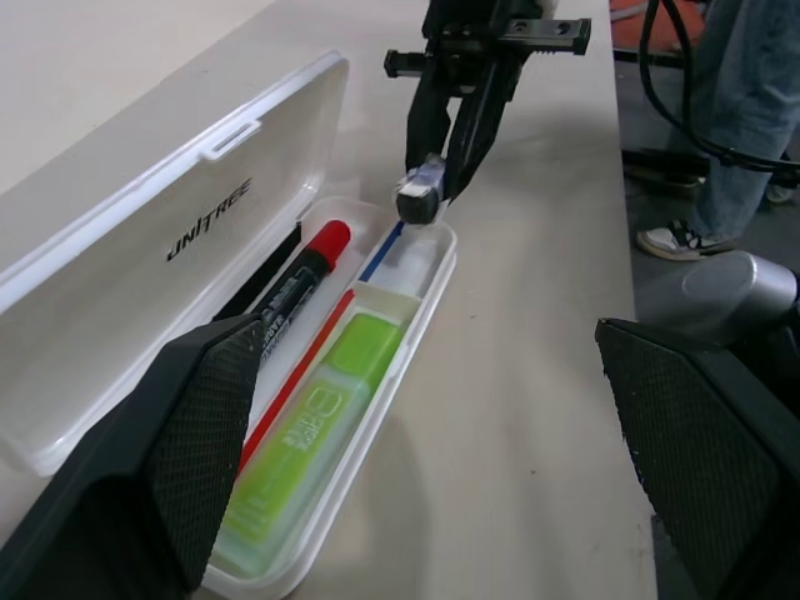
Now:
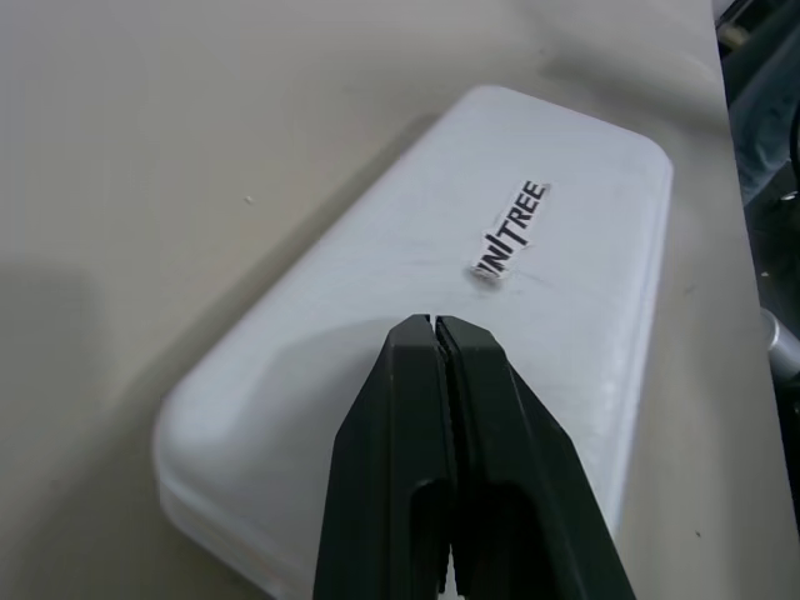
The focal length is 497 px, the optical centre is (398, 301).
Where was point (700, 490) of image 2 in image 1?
[512, 442]
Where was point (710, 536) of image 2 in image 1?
[517, 474]
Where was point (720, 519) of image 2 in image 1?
[530, 460]
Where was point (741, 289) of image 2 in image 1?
[588, 277]
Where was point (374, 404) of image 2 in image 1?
on the gripper
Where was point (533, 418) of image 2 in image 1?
on the gripper
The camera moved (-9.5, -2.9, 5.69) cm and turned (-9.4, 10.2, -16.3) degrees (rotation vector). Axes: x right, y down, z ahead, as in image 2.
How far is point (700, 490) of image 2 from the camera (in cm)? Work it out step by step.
Same point in image 1: (512, 442)
Lens distortion: small
With the camera's turn undone = (512, 442) rotated by (9.4, -10.2, 16.3) degrees = (390, 369)
Disparity in x = 390 - 700 = -310 px
Pixels from centre = 390 - 398 = -8 px
Depth = (focal length * move right - pixels from centre * move ahead) / disparity = (497 * (-9.5) - (-8) * 5.69) / (-310) = (-4721.5 - (-45.52)) / (-310) = -4675.98 / (-310) = 15.1 cm
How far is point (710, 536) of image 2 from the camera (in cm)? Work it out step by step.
Same point in image 1: (517, 474)
Lens distortion: small
With the camera's turn undone = (517, 474) rotated by (9.4, -10.2, 16.3) degrees = (386, 398)
Disparity in x = 386 - 710 = -324 px
Pixels from centre = 386 - 398 = -12 px
Depth = (focal length * move right - pixels from centre * move ahead) / disparity = (497 * (-9.5) - (-12) * 5.69) / (-324) = (-4721.5 - (-68.28)) / (-324) = -4653.22 / (-324) = 14.4 cm
